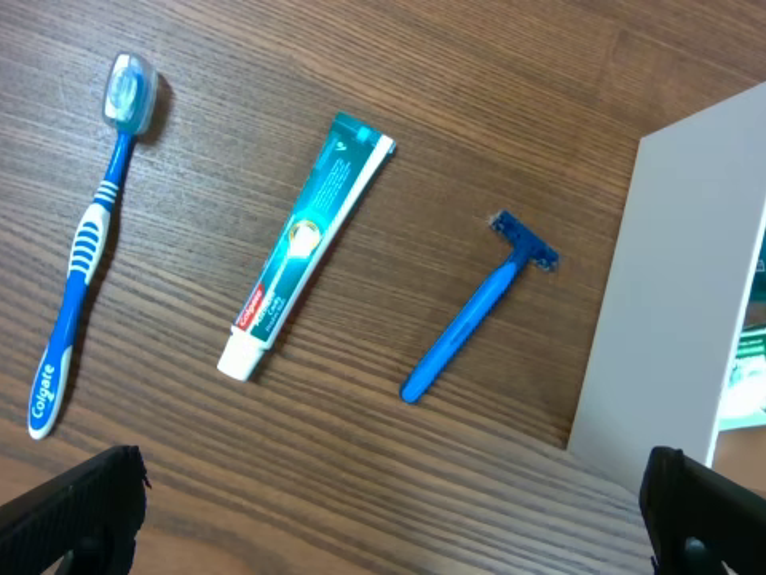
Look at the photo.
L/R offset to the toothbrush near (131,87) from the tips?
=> Left: 121 mm
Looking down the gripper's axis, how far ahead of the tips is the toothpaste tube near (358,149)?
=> 197 mm
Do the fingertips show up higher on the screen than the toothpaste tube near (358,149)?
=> No
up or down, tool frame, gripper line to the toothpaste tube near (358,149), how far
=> Up: 20 mm
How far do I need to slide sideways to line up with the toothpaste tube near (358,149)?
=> Left: 19 mm
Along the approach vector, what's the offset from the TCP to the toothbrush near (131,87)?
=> 182 mm
